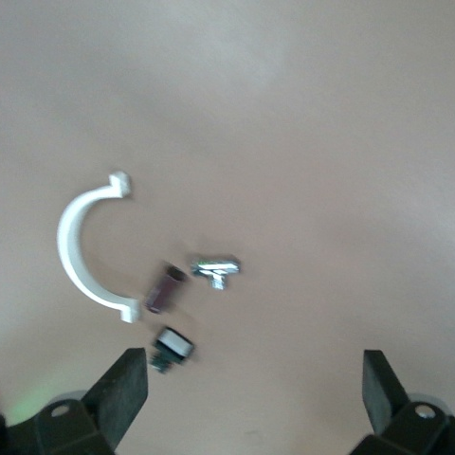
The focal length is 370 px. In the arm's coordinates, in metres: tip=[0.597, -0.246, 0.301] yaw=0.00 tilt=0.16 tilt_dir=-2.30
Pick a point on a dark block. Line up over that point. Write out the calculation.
Dark block: pixel (166, 290)
Where the gripper would land: (295, 230)
Offset right in the image ≈ -0.169 m
Offset up in the image ≈ -0.077 m
Image right, in the arm's axes = (cos(yaw), sin(yaw)) = (cos(0.00), sin(0.00)) = (1.000, 0.000)
Image up, in the arm's axes = (-sin(yaw), cos(yaw)) = (0.000, 1.000)
Move = offset right × image right + offset up × image up = -0.169 × (1.000, 0.000) + (-0.077) × (0.000, 1.000) = (-0.169, -0.077) m
Target = tip + move = (0.597, -0.246) + (-0.169, -0.077) = (0.428, -0.323) m
Length of the move = √((-0.169)² + (-0.077)²) = 0.186 m
Lined up before the move (within 0.02 m)? 0.186 ≥ 0.02, so no
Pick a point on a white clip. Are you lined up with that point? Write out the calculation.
White clip: pixel (69, 241)
Where the gripper would land: (295, 230)
Offset right in the image ≈ -0.301 m
Offset up in the image ≈ -0.012 m
Image right, in the arm's axes = (cos(yaw), sin(yaw)) = (cos(0.00), sin(0.00)) = (1.000, 0.000)
Image up, in the arm's axes = (-sin(yaw), cos(yaw)) = (0.000, 1.000)
Move = offset right × image right + offset up × image up = -0.301 × (1.000, 0.000) + (-0.012) × (0.000, 1.000) = (-0.301, -0.012) m
Target = tip + move = (0.597, -0.246) + (-0.301, -0.012) = (0.296, -0.258) m
Length of the move = √((-0.301)² + (-0.012)²) = 0.301 m
Lined up (within 0.02 m)? 0.301 ≥ 0.02, so no
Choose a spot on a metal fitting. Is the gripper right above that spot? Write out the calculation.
Metal fitting: pixel (216, 269)
Where the gripper would land: (295, 230)
Offset right in the image ≈ -0.100 m
Offset up in the image ≈ -0.048 m
Image right, in the arm's axes = (cos(yaw), sin(yaw)) = (cos(0.00), sin(0.00)) = (1.000, 0.000)
Image up, in the arm's axes = (-sin(yaw), cos(yaw)) = (0.000, 1.000)
Move = offset right × image right + offset up × image up = -0.100 × (1.000, 0.000) + (-0.048) × (0.000, 1.000) = (-0.100, -0.048) m
Target = tip + move = (0.597, -0.246) + (-0.100, -0.048) = (0.497, -0.294) m
Length of the move = √((-0.100)² + (-0.048)²) = 0.111 m
Lined up (within 0.02 m)? 0.111 ≥ 0.02, so no
